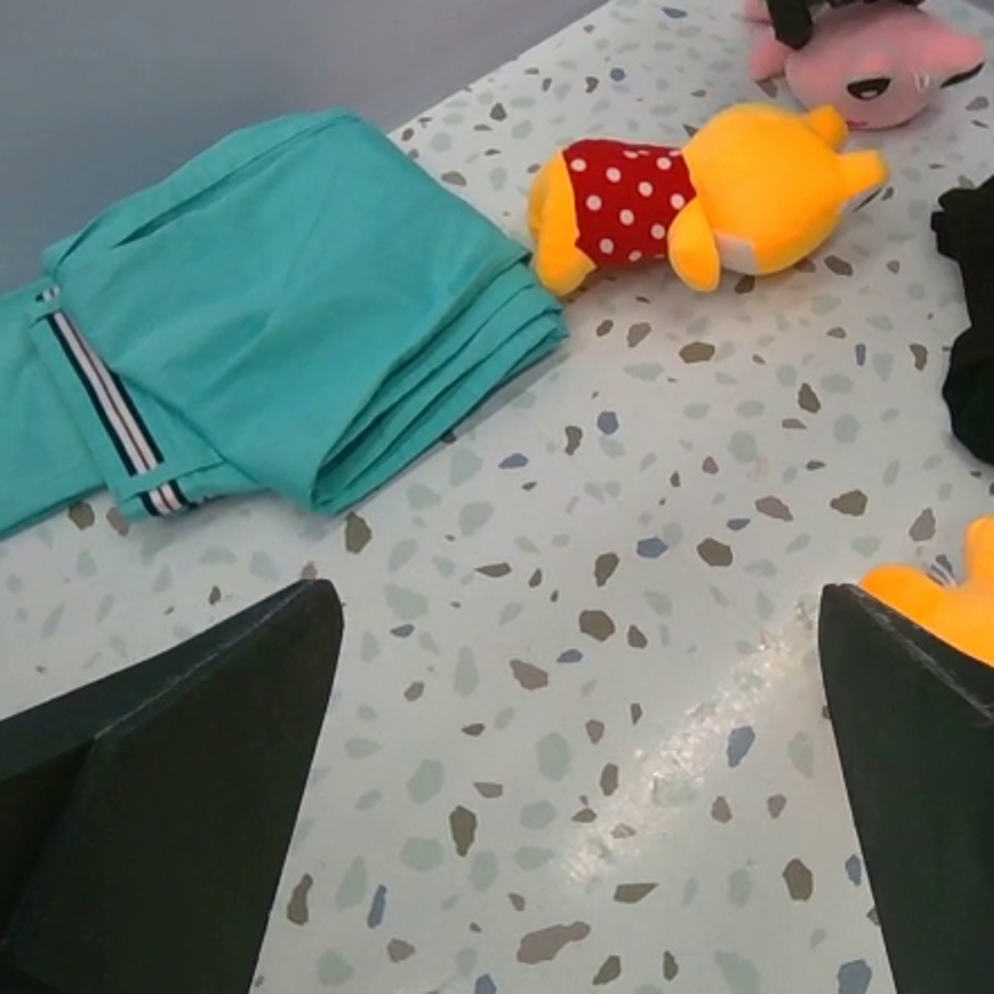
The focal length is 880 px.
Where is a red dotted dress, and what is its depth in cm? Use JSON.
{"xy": [634, 188], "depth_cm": 49.3}
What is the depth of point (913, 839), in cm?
10.3
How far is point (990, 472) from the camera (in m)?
0.470
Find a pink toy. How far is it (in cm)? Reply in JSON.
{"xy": [873, 64], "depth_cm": 55.2}
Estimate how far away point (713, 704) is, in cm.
41.2
